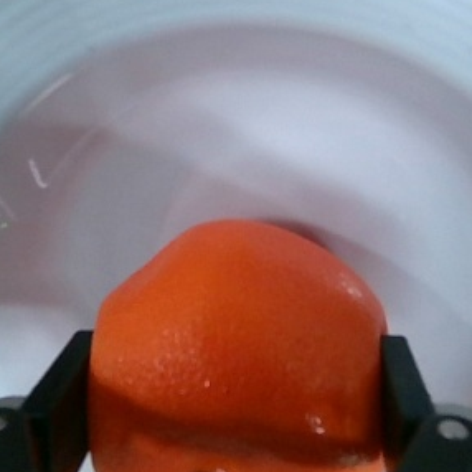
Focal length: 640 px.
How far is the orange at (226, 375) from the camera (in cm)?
13.7
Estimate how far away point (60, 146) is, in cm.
16.8
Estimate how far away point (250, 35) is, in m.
0.148
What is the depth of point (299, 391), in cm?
12.8
